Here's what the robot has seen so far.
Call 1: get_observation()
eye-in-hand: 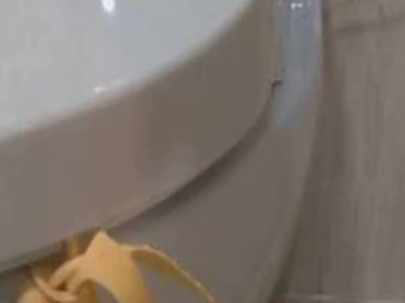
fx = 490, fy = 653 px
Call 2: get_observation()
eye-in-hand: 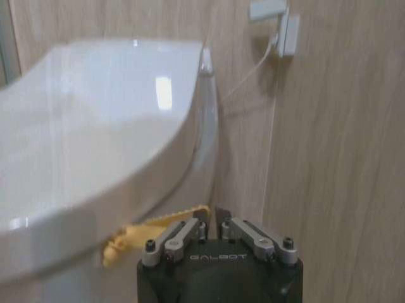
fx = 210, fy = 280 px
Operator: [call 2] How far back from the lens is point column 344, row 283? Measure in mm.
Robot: 332 mm
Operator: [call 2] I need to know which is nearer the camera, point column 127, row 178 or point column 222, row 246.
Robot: point column 222, row 246
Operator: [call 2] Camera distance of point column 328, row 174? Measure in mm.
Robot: 399 mm
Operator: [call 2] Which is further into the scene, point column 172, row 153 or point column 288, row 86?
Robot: point column 288, row 86
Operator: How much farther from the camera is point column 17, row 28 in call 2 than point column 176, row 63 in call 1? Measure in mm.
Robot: 535 mm
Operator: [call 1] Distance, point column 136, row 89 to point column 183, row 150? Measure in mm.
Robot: 37 mm
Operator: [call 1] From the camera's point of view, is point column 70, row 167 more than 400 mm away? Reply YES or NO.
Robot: NO
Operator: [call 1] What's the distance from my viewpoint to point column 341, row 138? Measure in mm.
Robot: 766 mm
